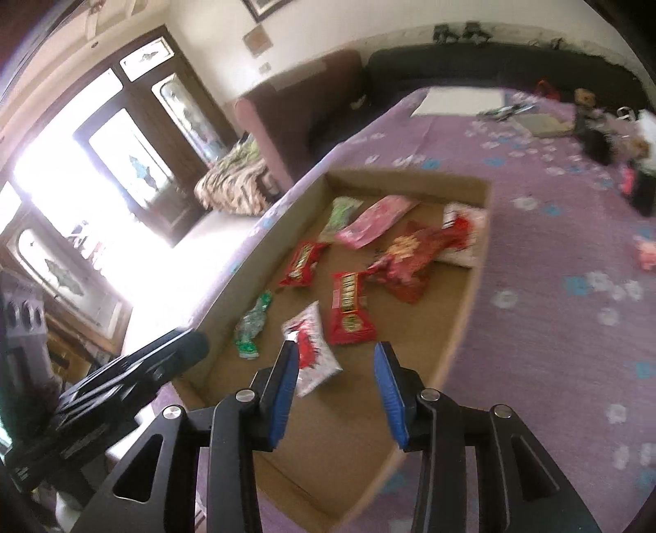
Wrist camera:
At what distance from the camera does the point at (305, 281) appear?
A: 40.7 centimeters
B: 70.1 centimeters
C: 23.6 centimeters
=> C
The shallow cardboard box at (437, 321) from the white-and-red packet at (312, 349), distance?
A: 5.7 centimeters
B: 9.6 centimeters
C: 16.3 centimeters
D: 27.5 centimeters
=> B
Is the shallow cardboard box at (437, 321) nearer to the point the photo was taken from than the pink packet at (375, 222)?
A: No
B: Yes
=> B
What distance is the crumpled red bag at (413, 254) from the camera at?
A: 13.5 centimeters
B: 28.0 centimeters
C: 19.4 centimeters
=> C
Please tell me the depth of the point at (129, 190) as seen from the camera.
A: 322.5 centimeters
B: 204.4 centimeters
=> B
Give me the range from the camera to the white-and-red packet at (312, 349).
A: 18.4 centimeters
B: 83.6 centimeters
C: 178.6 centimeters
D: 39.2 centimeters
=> A
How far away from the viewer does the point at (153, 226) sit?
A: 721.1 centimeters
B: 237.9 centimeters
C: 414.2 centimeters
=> B
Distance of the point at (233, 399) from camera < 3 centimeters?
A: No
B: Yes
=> A
